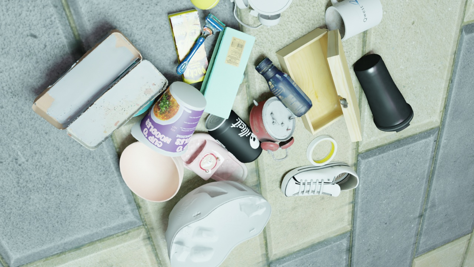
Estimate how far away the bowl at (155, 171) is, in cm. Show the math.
Edges: (119, 161), (180, 186)
Actual size parallel to the image plane: about 15.2 cm
Apparent size = sqrt((180 - 119)^2 + (186 - 161)^2) = 66 px
Focal length: about 340 px
Distance = focal length * actual size / apparent size = 340 * 15.2 / 66 = 78.3 cm
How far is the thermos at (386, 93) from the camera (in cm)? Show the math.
Edges: (363, 55), (400, 130)
Actual size parallel to the image plane: about 22.8 cm
Apparent size = sqrt((400 - 363)^2 + (130 - 55)^2) = 84 px
Distance = focal length * actual size / apparent size = 340 * 22.8 / 84 = 92.3 cm
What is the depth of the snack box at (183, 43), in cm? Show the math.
Edges: (182, 11), (198, 82)
Actual size parallel to the image plane: about 15.5 cm
Apparent size = sqrt((198 - 182)^2 + (82 - 11)^2) = 73 px
Distance = focal length * actual size / apparent size = 340 * 15.5 / 73 = 72.2 cm
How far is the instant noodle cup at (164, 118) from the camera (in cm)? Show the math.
Edges: (192, 85), (153, 149)
Actual size parallel to the image plane: about 15.7 cm
Apparent size = sqrt((192 - 153)^2 + (149 - 85)^2) = 75 px
Distance = focal length * actual size / apparent size = 340 * 15.7 / 75 = 71.2 cm
